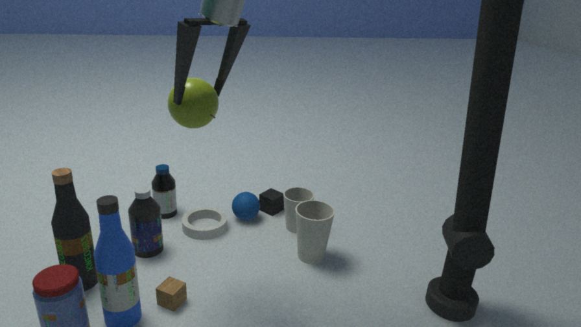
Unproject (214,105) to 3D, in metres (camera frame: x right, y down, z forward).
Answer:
(-0.119, -0.091, 0.702)

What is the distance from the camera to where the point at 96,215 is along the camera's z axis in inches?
41.24

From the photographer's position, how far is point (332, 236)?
3.345ft

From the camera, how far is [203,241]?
0.977m

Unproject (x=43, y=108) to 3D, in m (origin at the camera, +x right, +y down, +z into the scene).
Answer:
(-0.940, -0.211, 1.694)

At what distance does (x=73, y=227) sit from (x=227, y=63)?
382 millimetres

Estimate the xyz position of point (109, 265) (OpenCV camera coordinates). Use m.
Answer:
(-0.276, 0.155, 0.681)

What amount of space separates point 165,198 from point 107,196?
1.147 feet

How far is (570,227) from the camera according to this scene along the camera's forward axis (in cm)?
111.2

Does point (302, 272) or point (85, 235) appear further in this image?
point (302, 272)

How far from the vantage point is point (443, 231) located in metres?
0.795

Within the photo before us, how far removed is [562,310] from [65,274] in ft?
2.869

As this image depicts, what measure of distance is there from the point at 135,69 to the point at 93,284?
5.510ft

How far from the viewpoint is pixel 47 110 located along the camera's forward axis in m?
1.671

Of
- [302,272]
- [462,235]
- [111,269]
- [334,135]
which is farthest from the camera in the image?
[334,135]

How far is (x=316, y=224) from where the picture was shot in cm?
86.9

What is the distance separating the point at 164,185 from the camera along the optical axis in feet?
3.322

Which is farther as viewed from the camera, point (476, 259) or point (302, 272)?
point (302, 272)

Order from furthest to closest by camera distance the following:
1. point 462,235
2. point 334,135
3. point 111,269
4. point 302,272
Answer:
point 334,135, point 302,272, point 462,235, point 111,269

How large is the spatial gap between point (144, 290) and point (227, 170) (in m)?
0.525

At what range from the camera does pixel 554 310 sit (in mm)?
837

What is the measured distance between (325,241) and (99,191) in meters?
0.618
